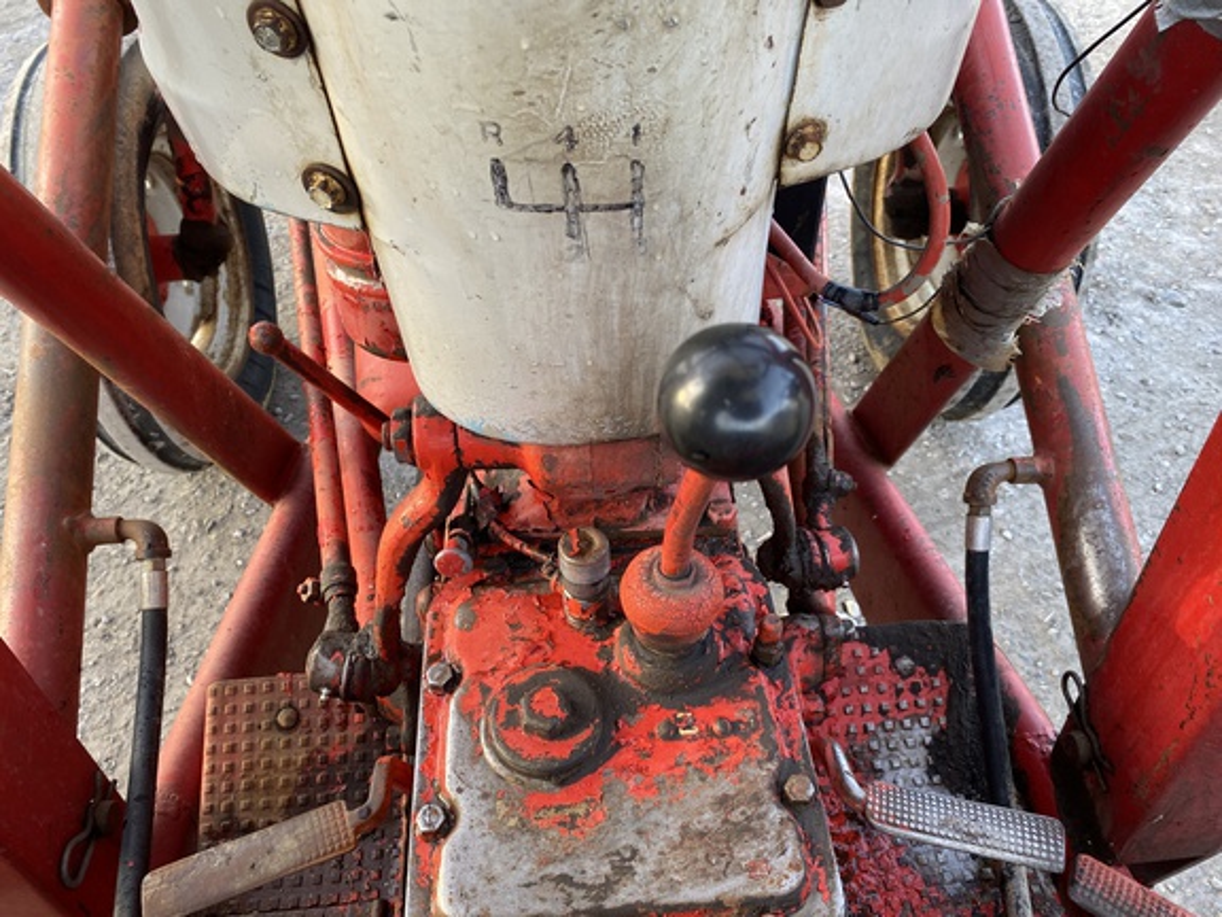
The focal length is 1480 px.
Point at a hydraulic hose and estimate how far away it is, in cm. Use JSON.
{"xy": [987, 676], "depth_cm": 137.0}
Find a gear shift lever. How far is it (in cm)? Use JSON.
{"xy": [718, 440], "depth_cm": 94.1}
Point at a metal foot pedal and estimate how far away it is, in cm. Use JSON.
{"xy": [949, 818], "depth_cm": 123.0}
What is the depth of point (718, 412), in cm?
93.8
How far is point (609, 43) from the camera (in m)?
0.943
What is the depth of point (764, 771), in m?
1.173
